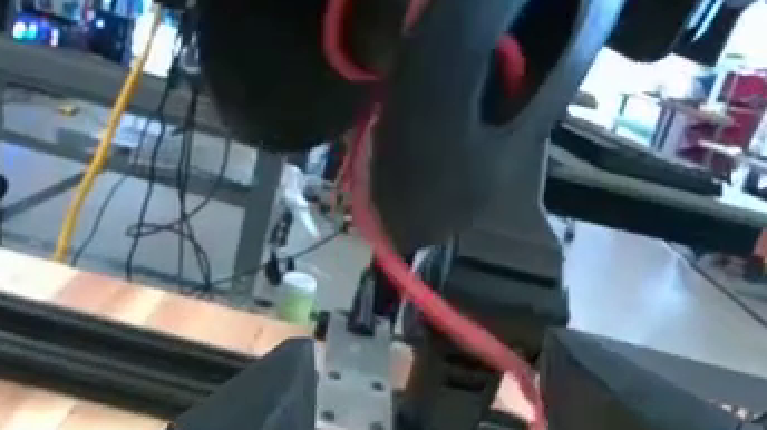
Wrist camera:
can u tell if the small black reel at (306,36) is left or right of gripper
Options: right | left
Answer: left
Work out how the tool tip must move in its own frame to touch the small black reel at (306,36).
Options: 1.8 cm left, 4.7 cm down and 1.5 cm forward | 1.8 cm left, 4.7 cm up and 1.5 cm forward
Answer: 1.8 cm left, 4.7 cm up and 1.5 cm forward
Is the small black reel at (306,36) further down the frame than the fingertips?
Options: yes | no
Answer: no
